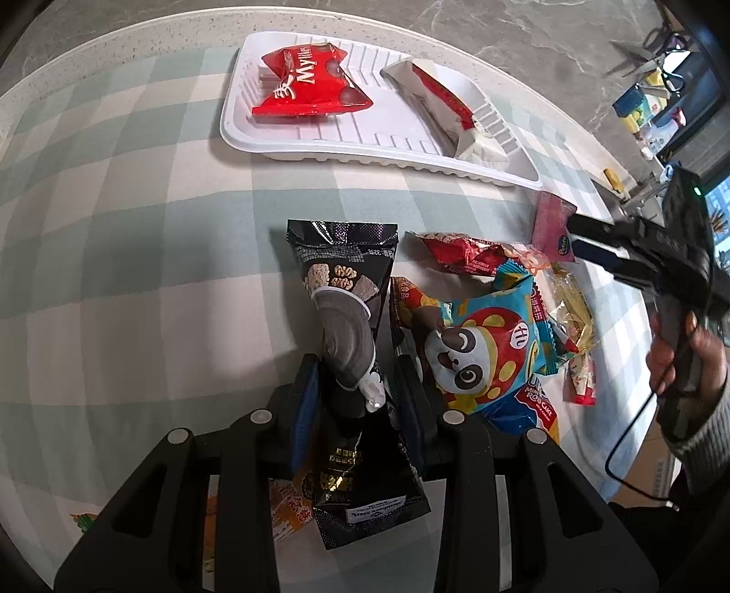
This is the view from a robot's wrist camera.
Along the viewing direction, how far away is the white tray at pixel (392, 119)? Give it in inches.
About 9.7 inches.

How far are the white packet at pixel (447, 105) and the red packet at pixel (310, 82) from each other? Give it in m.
Roughly 0.149 metres.

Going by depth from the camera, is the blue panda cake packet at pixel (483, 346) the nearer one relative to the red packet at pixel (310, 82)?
Yes.

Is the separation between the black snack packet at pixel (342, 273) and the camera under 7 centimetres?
No.

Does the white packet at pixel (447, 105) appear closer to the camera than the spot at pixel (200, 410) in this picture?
No.

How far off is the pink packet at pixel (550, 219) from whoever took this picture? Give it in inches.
The pink packet at pixel (550, 219) sits about 9.6 inches away.

